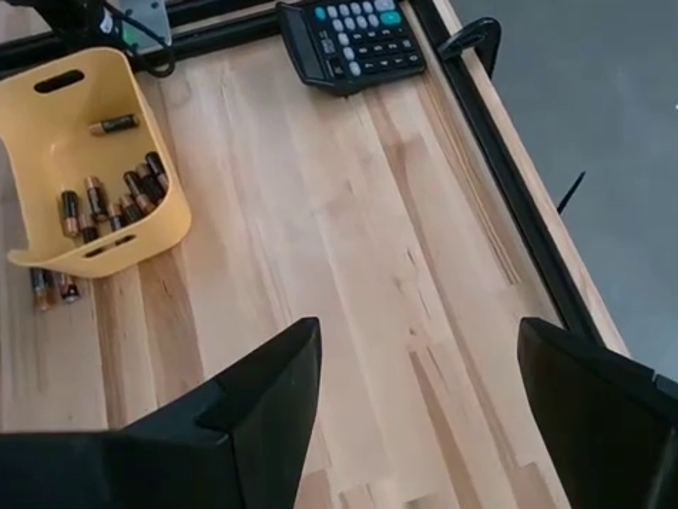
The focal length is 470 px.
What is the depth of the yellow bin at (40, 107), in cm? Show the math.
Real size: about 21.1 cm
Opposite edges: (41, 66), (112, 273)
Size in the image = sqrt((112 - 41)^2 + (273 - 66)^2) = 219 px
Distance from the camera = focal length * real size / size in the image = 470 * 21.1 / 219 = 45.3 cm
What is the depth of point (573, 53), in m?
1.590
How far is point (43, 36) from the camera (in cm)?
52.9
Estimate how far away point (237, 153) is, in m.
0.489
